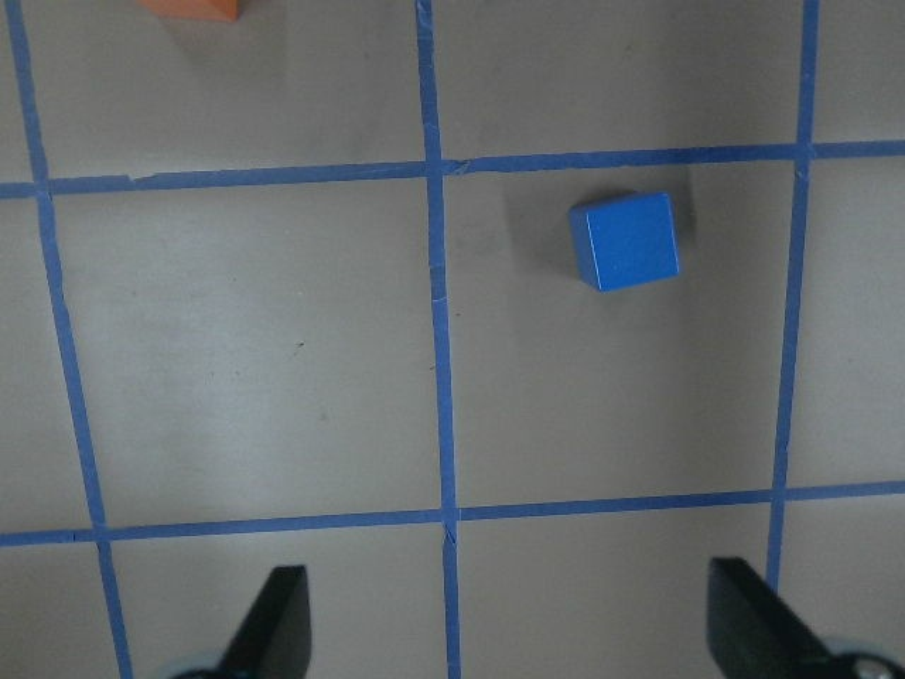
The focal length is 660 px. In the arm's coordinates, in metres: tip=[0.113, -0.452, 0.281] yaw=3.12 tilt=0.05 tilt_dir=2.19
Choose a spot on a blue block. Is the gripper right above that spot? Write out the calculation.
Blue block: at (624, 239)
Spot straight below the gripper: (460, 360)
Offset right in the picture ≈ 0.094 m
Offset up in the picture ≈ 0.078 m
Picture right, in the arm's axes = (cos(yaw), sin(yaw)) = (cos(3.12), sin(3.12)) = (-1.000, 0.022)
Picture up, in the arm's axes = (-sin(yaw), cos(yaw)) = (-0.022, -1.000)
Move = offset right × picture right + offset up × picture up = 0.094 × (-1.000, 0.022) + 0.078 × (-0.022, -1.000) = (-0.096, -0.076) m
Target = tip + move = (0.113, -0.452) + (-0.096, -0.076) = (0.017, -0.528) m
Distance to move = √((-0.096)² + (-0.076)²) = 0.122 m
Lined up (within 0.02 m)? 0.122 ≥ 0.02, so no
